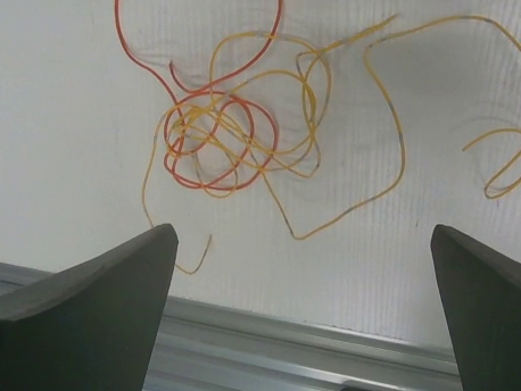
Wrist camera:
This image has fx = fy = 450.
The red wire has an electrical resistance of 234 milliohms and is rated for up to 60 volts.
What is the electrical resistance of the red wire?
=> The red wire has an electrical resistance of 234 milliohms.
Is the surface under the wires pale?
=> Yes, it is
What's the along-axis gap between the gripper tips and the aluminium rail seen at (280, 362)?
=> In the gripper's forward direction, the gap from the tips to the aluminium rail seen at (280, 362) measures 24 mm.
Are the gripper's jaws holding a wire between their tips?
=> No, the jaws are apart with nothing held between their tips.
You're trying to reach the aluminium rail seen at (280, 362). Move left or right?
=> Relative to the gripper, the aluminium rail seen at (280, 362) is on the left.
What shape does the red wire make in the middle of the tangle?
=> Round loops
